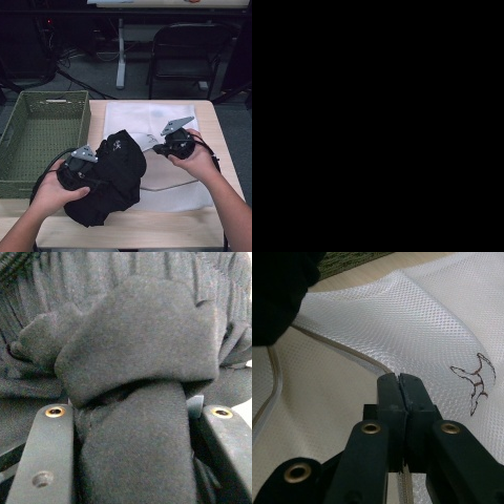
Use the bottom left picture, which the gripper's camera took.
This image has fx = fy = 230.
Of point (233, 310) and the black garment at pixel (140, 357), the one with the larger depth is point (233, 310).
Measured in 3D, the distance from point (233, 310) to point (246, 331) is 12 mm.
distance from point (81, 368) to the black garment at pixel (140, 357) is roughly 20 mm
